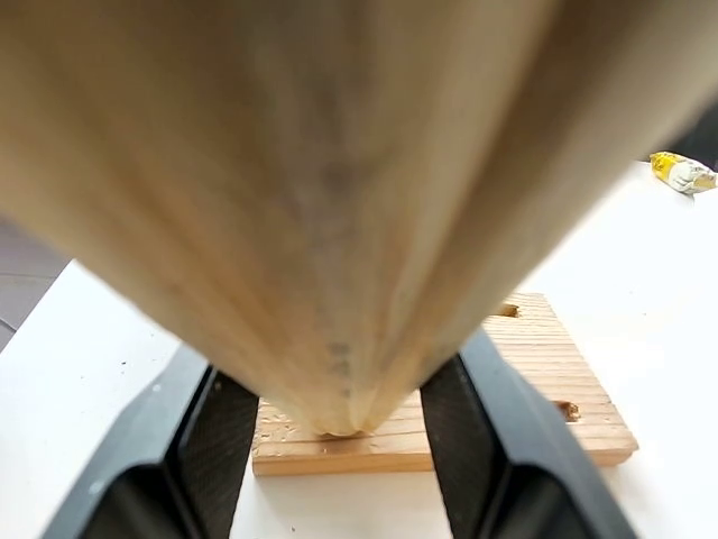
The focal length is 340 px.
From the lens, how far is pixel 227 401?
71 millimetres

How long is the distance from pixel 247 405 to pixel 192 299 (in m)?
0.038

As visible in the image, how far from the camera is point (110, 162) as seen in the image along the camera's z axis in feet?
0.134

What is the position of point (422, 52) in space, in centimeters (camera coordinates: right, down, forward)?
(0.7, -2.4, 3.5)

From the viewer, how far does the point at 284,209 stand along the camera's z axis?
4.4cm

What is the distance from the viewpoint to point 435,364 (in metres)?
0.073

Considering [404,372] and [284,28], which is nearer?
[284,28]

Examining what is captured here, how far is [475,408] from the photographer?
0.201ft

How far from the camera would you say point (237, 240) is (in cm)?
4.7

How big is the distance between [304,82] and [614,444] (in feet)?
0.718

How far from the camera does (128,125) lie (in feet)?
0.128

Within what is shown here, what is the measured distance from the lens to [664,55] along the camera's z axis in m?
0.037

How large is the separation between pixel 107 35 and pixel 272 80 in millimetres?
18

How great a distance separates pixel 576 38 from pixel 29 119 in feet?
0.204

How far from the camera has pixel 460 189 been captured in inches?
1.74

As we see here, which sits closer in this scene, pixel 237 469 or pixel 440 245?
pixel 440 245

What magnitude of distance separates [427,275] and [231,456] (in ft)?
0.186

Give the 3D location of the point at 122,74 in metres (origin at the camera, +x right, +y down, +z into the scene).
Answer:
(-0.025, -0.023, 0.037)

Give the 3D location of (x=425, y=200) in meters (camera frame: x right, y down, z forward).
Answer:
(0.010, -0.012, 0.044)

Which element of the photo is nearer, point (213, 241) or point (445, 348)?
point (213, 241)

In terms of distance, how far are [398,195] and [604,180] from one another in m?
0.028
